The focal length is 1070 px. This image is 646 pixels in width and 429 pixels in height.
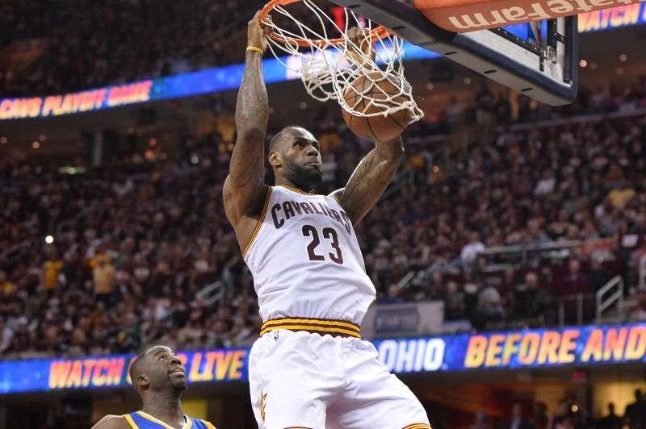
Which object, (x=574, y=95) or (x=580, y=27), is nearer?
(x=574, y=95)

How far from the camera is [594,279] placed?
1256cm

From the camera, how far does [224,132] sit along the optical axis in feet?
80.0

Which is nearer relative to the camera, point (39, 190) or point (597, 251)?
point (597, 251)

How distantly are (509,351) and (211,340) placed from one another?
166 inches

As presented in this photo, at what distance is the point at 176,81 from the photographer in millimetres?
22062

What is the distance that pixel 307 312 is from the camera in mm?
4449

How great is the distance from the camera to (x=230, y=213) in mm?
4656

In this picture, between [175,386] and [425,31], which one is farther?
[175,386]

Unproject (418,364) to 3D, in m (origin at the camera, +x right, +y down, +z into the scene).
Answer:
(1.18, 1.86, 13.27)

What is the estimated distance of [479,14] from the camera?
4.38 meters

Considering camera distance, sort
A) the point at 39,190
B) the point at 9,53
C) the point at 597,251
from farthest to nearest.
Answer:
the point at 9,53 → the point at 39,190 → the point at 597,251

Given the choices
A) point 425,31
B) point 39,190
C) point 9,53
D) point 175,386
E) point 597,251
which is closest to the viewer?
point 425,31

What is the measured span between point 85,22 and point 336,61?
2181 cm

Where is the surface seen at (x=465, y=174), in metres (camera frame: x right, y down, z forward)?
(2.32, -0.65, 17.44)

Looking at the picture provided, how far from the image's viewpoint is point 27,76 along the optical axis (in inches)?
988

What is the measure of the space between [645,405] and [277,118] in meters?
13.1

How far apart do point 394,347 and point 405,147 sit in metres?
6.47

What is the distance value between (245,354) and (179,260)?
380cm

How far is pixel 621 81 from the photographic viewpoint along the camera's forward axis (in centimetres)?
2098

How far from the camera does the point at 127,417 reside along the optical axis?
16.6 ft

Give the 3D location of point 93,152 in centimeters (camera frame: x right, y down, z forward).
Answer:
(-539, -145, 2512)

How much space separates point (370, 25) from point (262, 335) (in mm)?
1569
